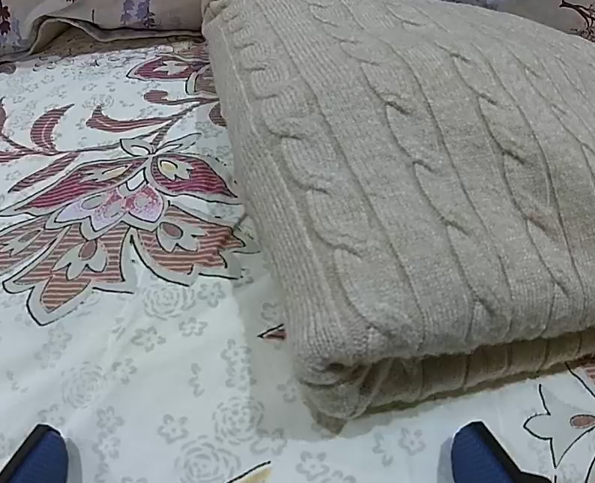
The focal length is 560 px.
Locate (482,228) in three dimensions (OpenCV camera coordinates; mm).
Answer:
(48, -4, 128)

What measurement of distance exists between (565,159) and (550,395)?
0.232 ft

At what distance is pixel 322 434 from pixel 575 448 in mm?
76

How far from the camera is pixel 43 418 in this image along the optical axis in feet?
0.37

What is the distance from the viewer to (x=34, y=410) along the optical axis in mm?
114

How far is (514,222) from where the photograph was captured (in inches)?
5.21

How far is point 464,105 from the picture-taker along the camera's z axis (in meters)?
0.14

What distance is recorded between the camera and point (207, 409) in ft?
0.40

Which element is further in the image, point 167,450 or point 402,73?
point 402,73

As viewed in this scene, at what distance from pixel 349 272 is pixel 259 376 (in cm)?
3.7

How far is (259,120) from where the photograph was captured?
0.14 metres

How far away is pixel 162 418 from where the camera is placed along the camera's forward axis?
0.388ft

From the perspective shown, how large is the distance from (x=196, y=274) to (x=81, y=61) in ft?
0.50

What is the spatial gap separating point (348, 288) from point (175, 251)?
0.208ft

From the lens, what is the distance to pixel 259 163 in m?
0.14

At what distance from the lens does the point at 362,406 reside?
120mm

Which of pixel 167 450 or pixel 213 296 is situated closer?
pixel 167 450

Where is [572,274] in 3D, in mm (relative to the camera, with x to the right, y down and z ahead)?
(77, 7, 129)

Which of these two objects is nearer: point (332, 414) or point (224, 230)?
point (332, 414)

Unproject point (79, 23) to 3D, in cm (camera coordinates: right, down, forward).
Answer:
(-10.9, -11.7, 23.1)

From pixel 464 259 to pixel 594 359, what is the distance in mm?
71
